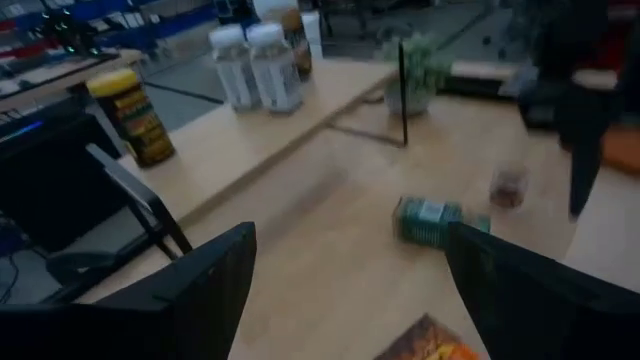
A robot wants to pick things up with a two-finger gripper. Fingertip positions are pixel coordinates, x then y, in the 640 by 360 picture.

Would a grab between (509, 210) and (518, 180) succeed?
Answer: Yes

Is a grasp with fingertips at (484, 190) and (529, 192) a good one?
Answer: Yes

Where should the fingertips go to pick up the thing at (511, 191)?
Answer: [[483, 192], [531, 192]]

